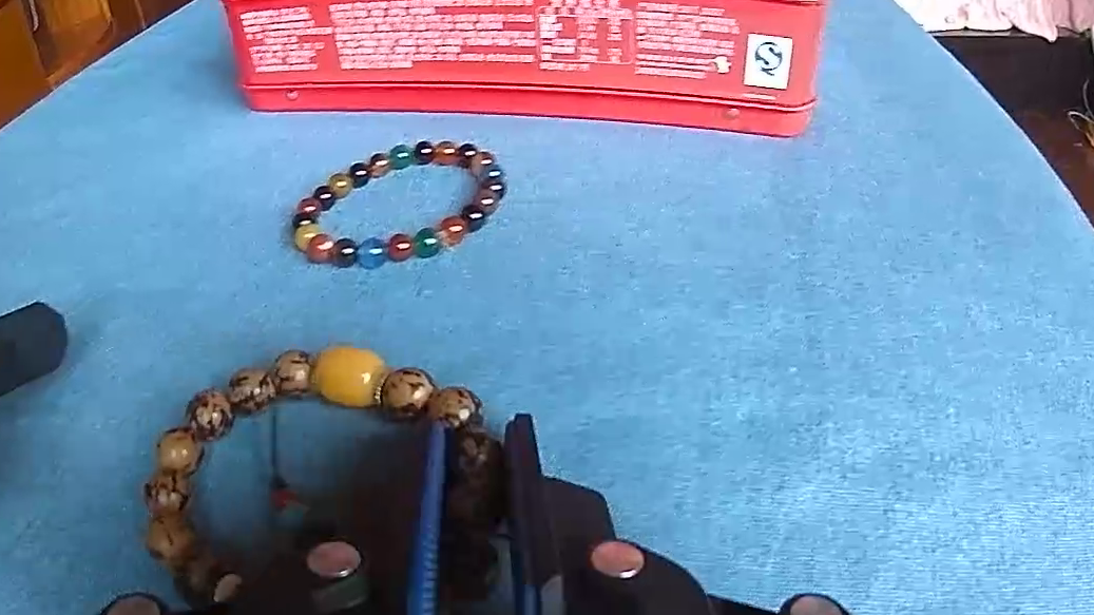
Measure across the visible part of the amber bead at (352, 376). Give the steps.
Physical size ≈ 1.6 cm
Endpoints: (313, 369), (381, 382)
Size in the image = √((381 - 313)² + (382 - 369)²) = 69 px
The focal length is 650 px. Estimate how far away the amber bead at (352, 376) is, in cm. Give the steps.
Depth = focal length · physical size / size in the image = 650 · 1.6 / 69 = 15.1 cm
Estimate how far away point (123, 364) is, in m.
0.16
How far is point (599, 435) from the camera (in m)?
0.13
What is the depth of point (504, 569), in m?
0.11
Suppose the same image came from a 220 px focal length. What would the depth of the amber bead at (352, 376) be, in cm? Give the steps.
Depth = focal length · physical size / size in the image = 220 · 1.6 / 69 = 5.1 cm
